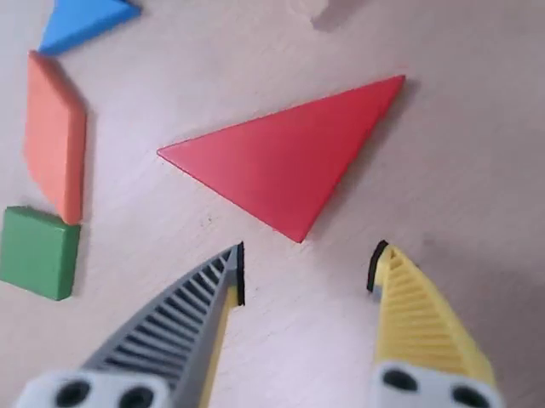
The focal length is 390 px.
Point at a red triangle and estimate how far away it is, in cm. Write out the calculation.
Position in the image: (278, 163)
Opposite edges: (280, 112), (313, 221)
Size in pixels = sqrt((313 - 280)^2 + (221 - 112)^2) = 114 px
Physical size ≈ 4.1 cm
Distance from the camera = focal length * physical size / size in pixels = 390 * 4.1 / 114 = 14.0 cm
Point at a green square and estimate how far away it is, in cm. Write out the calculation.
Position in the image: (38, 254)
Opposite edges: (32, 292), (43, 213)
Size in pixels = sqrt((43 - 32)^2 + (292 - 213)^2) = 80 px
Physical size ≈ 3.7 cm
Distance from the camera = focal length * physical size / size in pixels = 390 * 3.7 / 80 = 18.0 cm
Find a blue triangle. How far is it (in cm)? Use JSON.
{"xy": [77, 20], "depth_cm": 16.0}
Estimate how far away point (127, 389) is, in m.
0.069
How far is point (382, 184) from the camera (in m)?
0.139
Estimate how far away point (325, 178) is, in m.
0.138
